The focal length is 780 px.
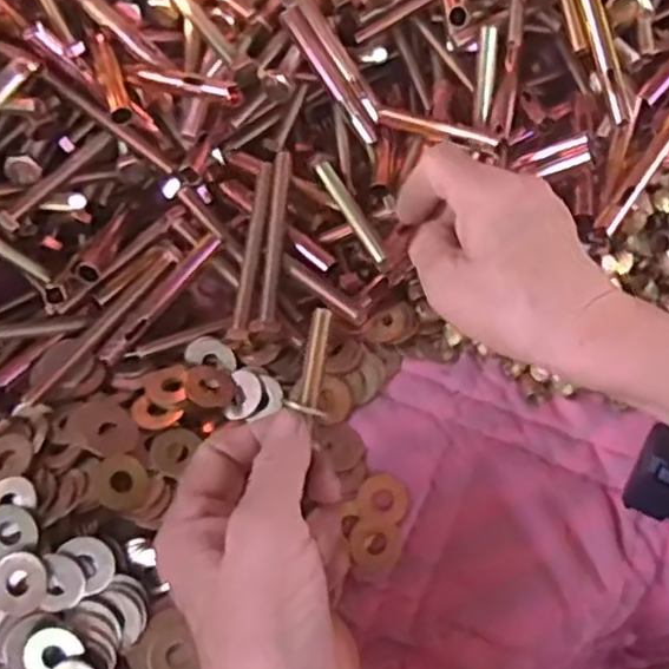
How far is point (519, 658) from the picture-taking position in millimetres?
351

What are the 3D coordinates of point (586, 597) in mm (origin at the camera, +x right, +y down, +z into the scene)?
(114, 118, 347)

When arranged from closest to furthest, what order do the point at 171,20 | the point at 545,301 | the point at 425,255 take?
the point at 545,301 < the point at 425,255 < the point at 171,20

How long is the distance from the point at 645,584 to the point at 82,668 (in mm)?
247

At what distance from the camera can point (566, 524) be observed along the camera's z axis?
0.357 meters

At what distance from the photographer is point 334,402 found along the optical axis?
1.301 feet

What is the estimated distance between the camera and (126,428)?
377mm

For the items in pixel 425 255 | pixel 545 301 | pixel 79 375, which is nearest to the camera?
pixel 545 301

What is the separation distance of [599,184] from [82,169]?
0.912ft

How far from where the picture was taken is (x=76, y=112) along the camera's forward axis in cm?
45.2

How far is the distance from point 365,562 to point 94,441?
0.134 m

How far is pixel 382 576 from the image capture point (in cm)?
35.5

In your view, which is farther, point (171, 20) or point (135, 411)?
point (171, 20)

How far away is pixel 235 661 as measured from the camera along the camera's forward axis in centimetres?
26.2

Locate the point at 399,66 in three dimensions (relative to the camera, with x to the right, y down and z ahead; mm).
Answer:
(40, -163, 471)

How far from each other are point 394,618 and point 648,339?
16.4cm

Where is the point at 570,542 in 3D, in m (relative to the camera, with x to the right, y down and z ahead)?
(0.109, 0.095, 0.354)

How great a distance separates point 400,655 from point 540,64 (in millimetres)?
340

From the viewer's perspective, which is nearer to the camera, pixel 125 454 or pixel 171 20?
pixel 125 454

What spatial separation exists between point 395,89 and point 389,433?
215 mm

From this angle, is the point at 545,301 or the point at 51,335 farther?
the point at 51,335

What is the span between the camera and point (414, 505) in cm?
37.1

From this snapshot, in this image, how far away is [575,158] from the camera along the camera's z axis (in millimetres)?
385
